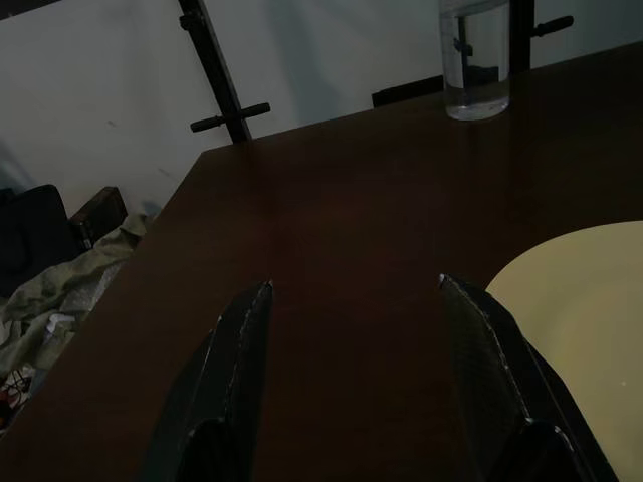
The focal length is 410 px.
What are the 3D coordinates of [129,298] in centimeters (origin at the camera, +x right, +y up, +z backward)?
(-17.8, -5.3, -37.3)

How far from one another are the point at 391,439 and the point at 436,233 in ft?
0.564

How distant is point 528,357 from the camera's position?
2.96 inches

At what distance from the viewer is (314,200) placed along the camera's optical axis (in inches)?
16.94

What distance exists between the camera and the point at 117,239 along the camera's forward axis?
3.276 ft

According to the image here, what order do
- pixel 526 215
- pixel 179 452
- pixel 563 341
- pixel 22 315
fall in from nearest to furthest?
pixel 179 452 < pixel 563 341 < pixel 526 215 < pixel 22 315

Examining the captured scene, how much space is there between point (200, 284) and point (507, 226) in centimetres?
25.6

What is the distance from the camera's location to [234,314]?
91 millimetres

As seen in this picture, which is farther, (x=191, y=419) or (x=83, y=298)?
(x=83, y=298)

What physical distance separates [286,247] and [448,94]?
0.291 meters

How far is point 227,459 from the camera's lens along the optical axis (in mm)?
70

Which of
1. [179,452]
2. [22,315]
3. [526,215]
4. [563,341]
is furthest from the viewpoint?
[22,315]

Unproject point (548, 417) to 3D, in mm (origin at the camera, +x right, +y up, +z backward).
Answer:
(36, -28, -66)

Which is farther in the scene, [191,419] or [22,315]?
[22,315]

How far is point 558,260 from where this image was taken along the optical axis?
9.54 inches

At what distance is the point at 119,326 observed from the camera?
343 mm

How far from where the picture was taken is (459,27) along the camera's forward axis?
1.423ft

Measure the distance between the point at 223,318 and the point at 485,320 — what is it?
55mm

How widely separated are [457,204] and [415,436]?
0.211m

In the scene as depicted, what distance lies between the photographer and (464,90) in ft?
1.553

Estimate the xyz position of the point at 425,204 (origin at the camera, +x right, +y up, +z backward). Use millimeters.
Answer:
(89, 33, -366)

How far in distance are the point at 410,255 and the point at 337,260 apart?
0.059 m

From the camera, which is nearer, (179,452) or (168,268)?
(179,452)
